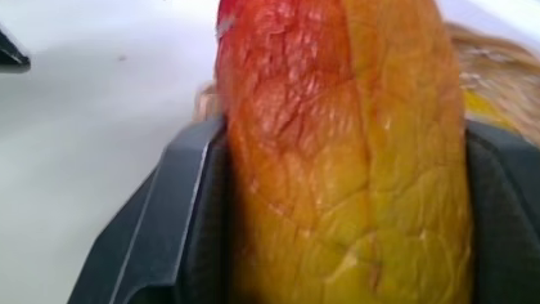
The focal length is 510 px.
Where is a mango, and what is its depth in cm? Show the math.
Location: (341, 97)
Opposite edges: (230, 150), (464, 135)
Size in pixels = sqrt((464 - 230)**2 + (150 - 135)**2) = 234 px
Physical size ~ 3.5 cm
Distance from the camera = focal length * physical size / size in pixels = 510 * 3.5 / 234 = 7.6 cm
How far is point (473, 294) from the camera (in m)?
0.074
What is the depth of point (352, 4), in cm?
7.4
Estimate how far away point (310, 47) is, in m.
0.073
